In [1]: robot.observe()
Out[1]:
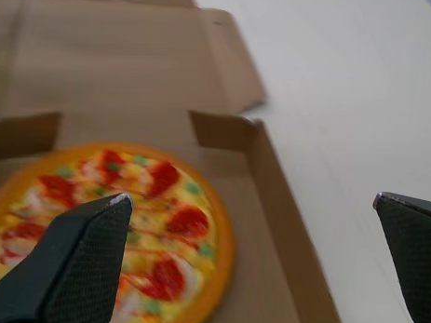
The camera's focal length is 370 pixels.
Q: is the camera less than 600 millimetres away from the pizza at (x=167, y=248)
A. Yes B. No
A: A.
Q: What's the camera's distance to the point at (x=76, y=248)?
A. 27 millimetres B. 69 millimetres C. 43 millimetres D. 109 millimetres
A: B.
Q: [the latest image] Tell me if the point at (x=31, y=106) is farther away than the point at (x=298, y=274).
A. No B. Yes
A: B.
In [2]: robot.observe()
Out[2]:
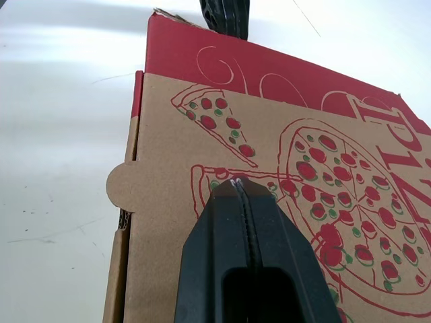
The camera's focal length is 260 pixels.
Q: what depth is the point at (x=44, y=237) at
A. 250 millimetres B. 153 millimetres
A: B.
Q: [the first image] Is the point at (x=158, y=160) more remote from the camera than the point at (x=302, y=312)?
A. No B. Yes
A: B.
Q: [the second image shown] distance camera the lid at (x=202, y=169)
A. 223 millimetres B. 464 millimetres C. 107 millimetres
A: C.
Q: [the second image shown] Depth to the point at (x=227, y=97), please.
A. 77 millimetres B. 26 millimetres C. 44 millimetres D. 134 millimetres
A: D.
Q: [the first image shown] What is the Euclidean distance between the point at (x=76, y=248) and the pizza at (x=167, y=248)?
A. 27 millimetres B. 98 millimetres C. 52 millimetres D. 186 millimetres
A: D.
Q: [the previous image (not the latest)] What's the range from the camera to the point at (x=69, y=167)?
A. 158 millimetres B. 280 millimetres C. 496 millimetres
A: B.
